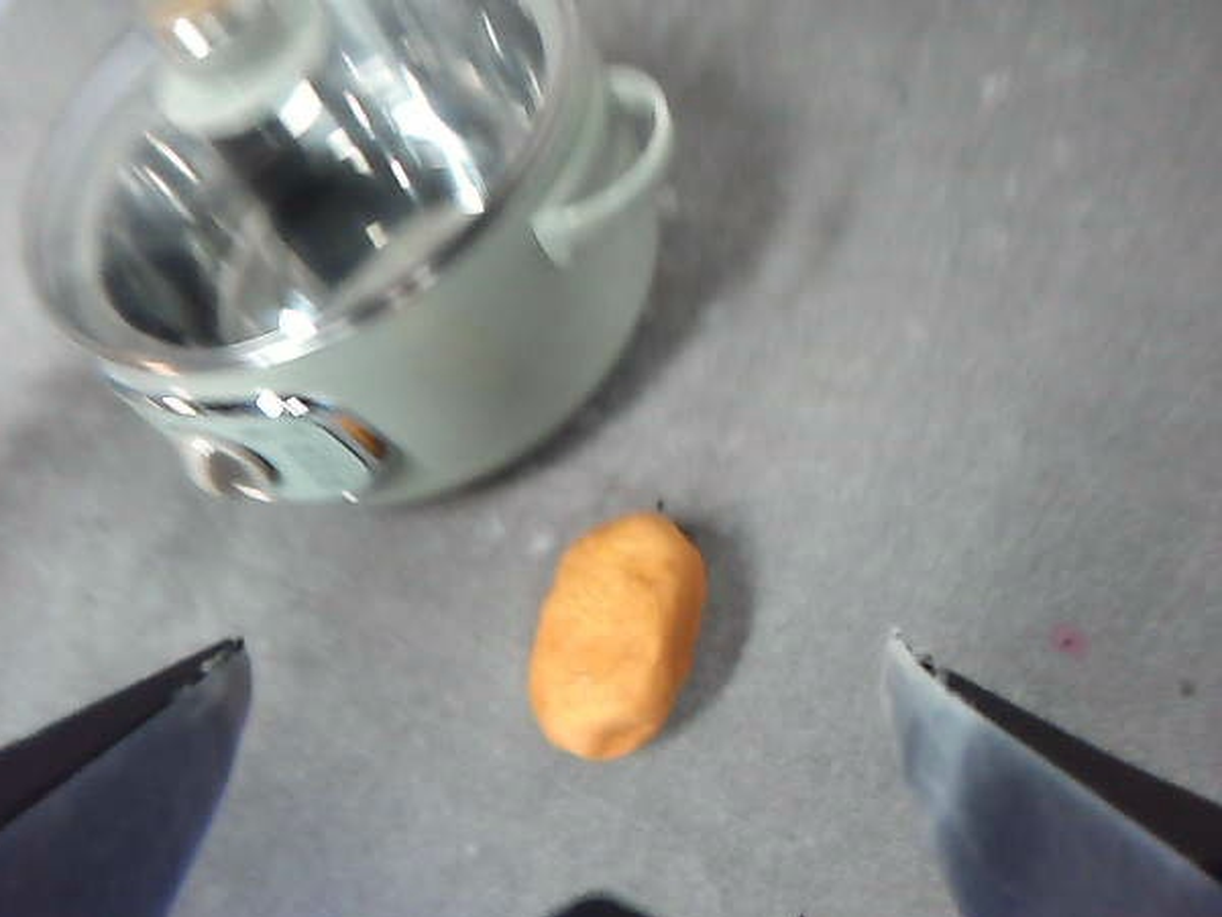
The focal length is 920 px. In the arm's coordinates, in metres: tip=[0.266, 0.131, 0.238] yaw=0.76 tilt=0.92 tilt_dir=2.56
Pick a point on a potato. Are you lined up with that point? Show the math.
Potato: at (620, 636)
Going straight down, the gripper lands at: (765, 864)
Offset right in the picture ~ -0.037 m
Offset up in the picture ~ 0.066 m
Picture right, in the arm's axes = (cos(yaw), sin(yaw)) = (cos(0.76), sin(0.76)) = (0.725, 0.689)
Picture up, in the arm's axes = (-sin(yaw), cos(yaw)) = (-0.689, 0.725)
Move = offset right * picture right + offset up * picture up = -0.037 * (0.725, 0.689) + 0.066 * (-0.689, 0.725) = (-0.072, 0.022) m
Goal = tip + move = (0.266, 0.131) + (-0.072, 0.022) = (0.194, 0.153) m
Distance to move = sqrt((-0.072)**2 + 0.022**2) = 0.075 m
Lined up (within 0.02 m)? 0.075 >= 0.02, so no
